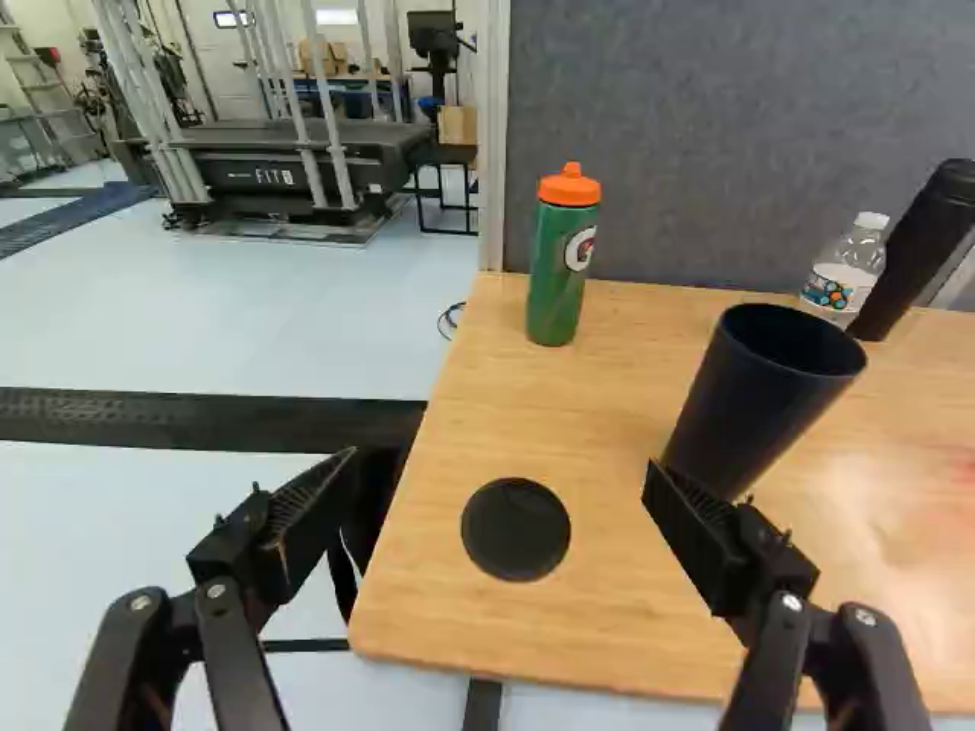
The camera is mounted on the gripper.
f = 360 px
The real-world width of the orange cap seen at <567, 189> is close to 6.5 cm.
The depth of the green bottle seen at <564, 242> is 41.7 cm.
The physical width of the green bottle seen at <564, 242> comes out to 7.4 cm.
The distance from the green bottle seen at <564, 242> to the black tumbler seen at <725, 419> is 25.9 cm.
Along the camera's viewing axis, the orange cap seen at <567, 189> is 38.8 cm out.
